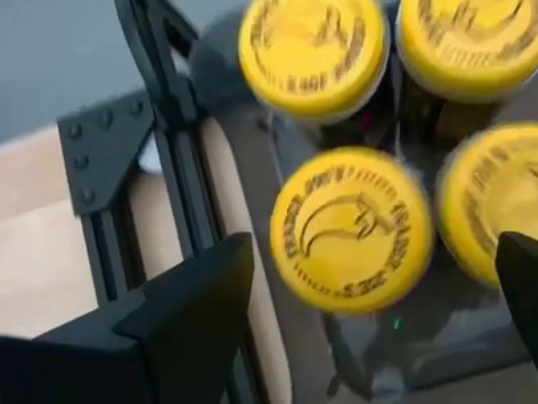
On the wrist cam picture, the yellow-lidded jar at pixel (351, 219) is away from where the fingers aim, vertically, by 0.4 centimetres up.
The remaining forward travel before the fingers are even with the yellow-lidded jar at pixel (351, 219) is 1.3 centimetres.
To be in line with the yellow-lidded jar at pixel (351, 219), the fingertips should slide 0.5 centimetres left.
